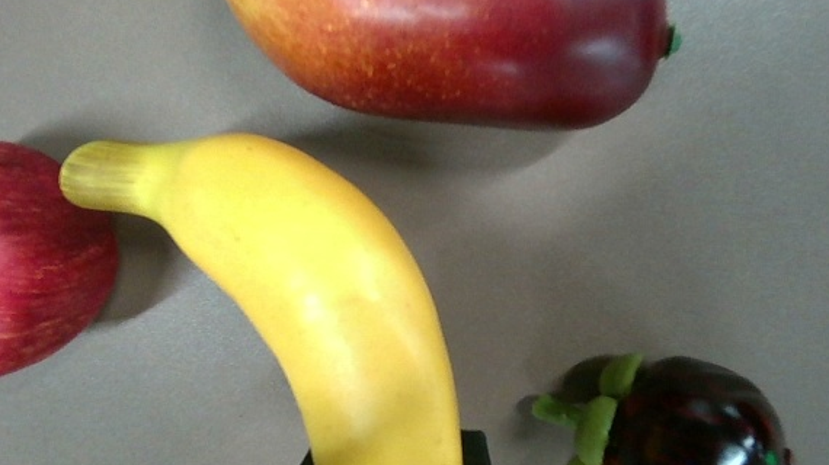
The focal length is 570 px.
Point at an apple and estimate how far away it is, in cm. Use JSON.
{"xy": [25, 263], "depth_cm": 14.2}
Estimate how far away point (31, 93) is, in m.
0.186
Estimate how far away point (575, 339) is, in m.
0.198
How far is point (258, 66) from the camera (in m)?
0.184
